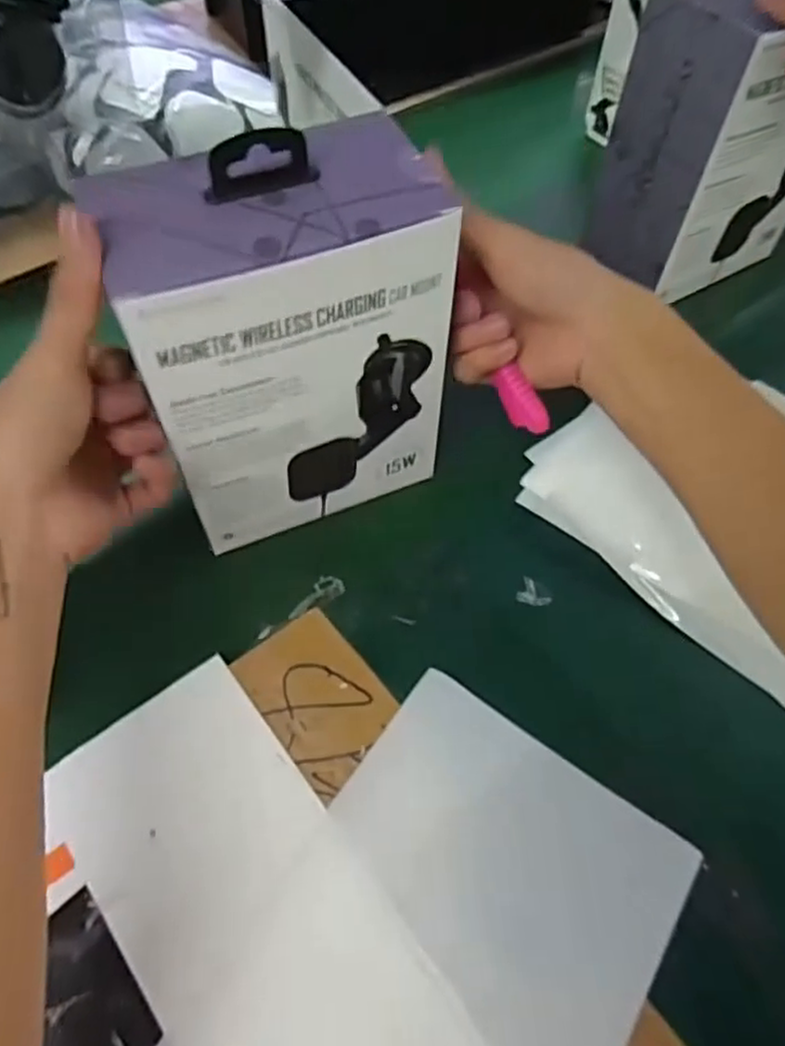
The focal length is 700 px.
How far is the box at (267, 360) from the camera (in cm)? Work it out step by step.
Edges: (247, 132), (372, 500)
Physical span: about 20.4 cm
Apparent span = sqrt((372 - 247)^2 + (500 - 132)^2) = 389 px
Distance from the camera = focal length * physical span / apparent span = 700 * 20.4 / 389 = 36.7 cm
